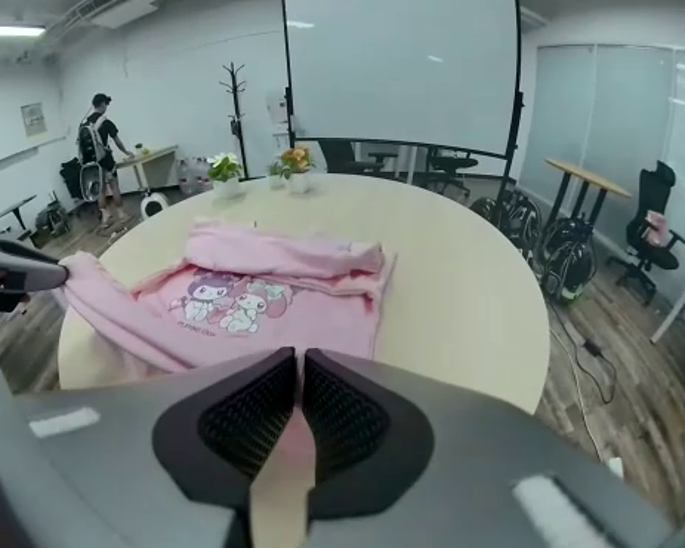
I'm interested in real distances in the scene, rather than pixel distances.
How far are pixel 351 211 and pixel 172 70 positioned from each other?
369.5 cm

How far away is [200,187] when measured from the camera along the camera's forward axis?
2739 mm

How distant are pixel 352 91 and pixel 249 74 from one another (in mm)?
2318

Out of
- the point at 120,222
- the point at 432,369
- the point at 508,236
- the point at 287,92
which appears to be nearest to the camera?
the point at 432,369

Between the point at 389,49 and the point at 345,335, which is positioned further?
the point at 389,49

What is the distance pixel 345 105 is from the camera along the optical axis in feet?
3.280

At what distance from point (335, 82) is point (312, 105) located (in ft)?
0.608

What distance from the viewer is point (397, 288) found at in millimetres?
350

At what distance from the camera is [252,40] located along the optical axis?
1.778 m

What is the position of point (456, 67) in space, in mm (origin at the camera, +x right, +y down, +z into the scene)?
(569, -900, 733)

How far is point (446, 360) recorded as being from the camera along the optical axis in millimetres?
256

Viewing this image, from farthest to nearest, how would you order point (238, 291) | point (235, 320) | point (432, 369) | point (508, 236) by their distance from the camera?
1. point (508, 236)
2. point (238, 291)
3. point (235, 320)
4. point (432, 369)

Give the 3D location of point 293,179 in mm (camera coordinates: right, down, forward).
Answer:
(-144, -285, 628)

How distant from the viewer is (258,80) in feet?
6.929

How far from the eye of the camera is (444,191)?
110.23 inches

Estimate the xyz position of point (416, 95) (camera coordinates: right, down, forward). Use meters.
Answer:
(0.393, -0.836, 0.874)

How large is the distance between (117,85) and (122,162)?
5.341 feet

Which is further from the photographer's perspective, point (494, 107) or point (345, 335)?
point (494, 107)

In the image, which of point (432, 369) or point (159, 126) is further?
point (159, 126)

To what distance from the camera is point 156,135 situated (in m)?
2.253

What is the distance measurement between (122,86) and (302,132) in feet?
12.006

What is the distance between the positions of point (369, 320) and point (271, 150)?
10.316 ft

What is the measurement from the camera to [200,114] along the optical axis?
222.9cm
